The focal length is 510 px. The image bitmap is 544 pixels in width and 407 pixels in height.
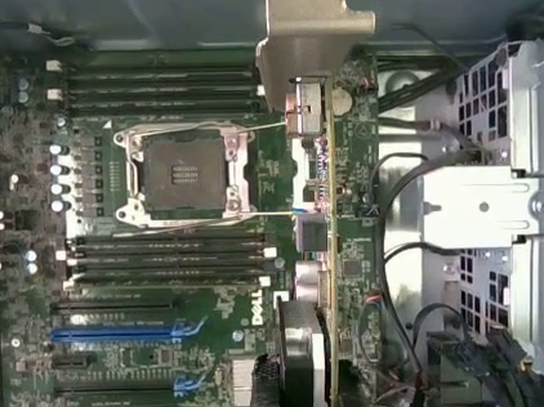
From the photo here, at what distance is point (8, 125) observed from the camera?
14.92 inches

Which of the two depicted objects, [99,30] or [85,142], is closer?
[99,30]

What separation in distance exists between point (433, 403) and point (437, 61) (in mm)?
249

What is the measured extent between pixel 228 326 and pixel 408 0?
249 mm

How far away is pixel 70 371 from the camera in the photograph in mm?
378

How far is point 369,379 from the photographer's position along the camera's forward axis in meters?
0.375

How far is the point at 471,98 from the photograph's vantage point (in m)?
0.359

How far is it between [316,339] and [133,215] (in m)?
0.270

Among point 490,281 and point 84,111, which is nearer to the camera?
point 490,281

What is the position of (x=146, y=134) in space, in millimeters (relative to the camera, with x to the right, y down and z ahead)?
(-91, -50, 373)

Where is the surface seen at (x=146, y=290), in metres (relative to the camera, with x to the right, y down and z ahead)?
(-0.093, 0.065, 0.376)

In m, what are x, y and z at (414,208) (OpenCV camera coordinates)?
(0.109, 0.004, 0.386)

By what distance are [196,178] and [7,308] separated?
0.172m

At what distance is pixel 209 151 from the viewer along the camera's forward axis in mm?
375

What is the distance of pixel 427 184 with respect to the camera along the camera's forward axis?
0.298 metres

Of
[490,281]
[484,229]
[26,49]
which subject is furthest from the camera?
[26,49]

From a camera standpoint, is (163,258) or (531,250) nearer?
(531,250)

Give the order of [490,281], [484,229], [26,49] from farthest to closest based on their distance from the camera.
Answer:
[26,49]
[490,281]
[484,229]

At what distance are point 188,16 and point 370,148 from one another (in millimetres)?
157

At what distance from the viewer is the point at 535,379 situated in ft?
0.951

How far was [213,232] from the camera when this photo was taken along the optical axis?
37.6cm

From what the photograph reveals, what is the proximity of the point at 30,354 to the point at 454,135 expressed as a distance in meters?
0.359

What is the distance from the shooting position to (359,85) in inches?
14.84
